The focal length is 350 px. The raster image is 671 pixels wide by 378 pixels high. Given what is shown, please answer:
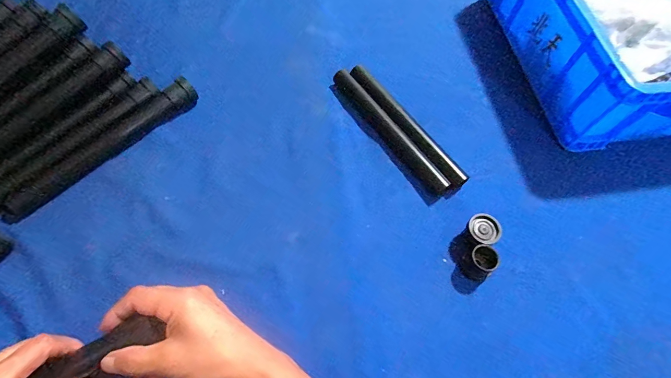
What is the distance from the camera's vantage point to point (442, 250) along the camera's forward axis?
0.410 m

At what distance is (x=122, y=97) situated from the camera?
459 millimetres

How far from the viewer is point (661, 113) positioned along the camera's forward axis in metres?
0.414

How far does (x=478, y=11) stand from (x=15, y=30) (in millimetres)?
655

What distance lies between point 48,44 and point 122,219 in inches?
9.21

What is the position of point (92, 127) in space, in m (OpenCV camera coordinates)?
(-0.308, -0.078, 0.446)

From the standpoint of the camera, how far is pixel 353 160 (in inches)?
17.83

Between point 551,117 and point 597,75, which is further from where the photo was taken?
point 551,117

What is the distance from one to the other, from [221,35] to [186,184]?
250 millimetres

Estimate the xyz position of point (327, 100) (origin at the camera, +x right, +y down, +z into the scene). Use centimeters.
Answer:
(-1.1, -12.3, 49.0)

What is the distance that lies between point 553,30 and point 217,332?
0.549m

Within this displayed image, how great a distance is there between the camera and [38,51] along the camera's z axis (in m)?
0.427

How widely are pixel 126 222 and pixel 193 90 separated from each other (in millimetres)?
192

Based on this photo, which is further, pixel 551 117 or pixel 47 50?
pixel 551 117

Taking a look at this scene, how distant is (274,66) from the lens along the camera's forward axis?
1.705ft

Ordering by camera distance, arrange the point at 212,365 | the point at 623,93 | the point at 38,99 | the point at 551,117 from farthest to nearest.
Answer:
1. the point at 551,117
2. the point at 38,99
3. the point at 623,93
4. the point at 212,365

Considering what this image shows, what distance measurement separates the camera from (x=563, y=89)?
1.528ft

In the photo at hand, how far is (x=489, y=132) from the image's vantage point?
0.479 m

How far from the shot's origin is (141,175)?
1.431 feet

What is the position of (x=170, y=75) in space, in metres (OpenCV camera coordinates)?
(-0.222, -0.153, 0.477)

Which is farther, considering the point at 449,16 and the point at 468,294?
the point at 449,16

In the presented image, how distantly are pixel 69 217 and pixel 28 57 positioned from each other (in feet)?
0.656

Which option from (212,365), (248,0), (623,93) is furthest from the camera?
(248,0)
